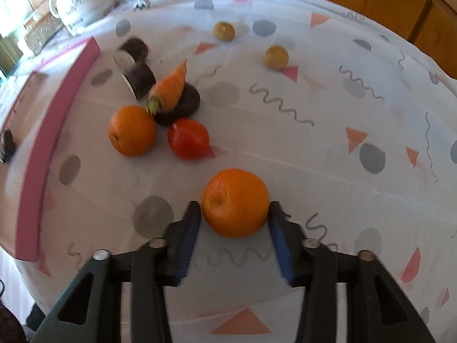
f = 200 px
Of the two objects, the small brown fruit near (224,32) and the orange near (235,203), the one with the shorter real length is the small brown fruit.
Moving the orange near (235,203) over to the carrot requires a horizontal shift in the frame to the left.
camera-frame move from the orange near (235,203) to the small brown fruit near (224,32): 11 millimetres to the left, 169 millimetres up and 98 millimetres forward
